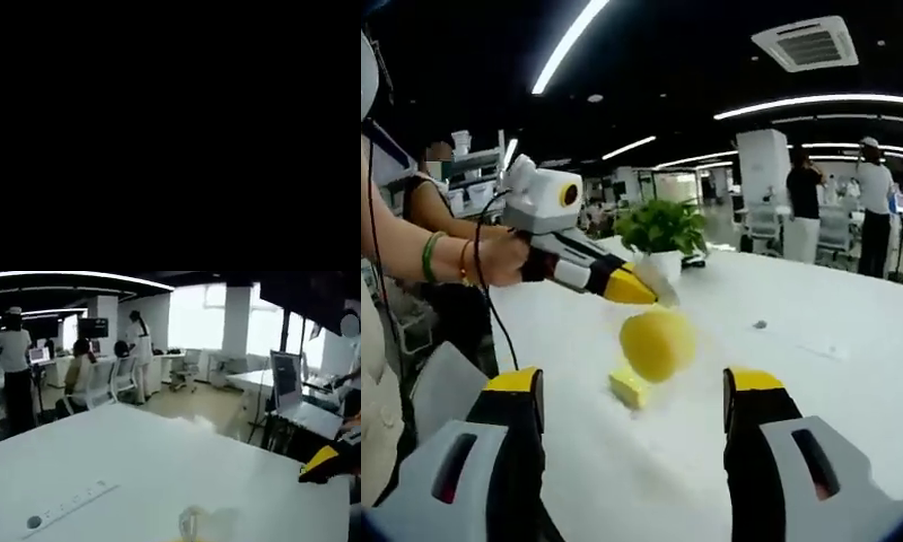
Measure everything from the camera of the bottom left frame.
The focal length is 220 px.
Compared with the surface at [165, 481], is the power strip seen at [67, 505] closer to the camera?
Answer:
Yes
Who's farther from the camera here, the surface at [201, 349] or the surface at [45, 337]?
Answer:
The surface at [201, 349]
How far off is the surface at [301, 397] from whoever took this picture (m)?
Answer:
Around 0.97 meters
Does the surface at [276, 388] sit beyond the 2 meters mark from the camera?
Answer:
No
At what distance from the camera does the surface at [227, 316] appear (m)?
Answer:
Around 4.83 meters
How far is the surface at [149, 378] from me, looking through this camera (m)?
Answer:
Around 4.04 meters
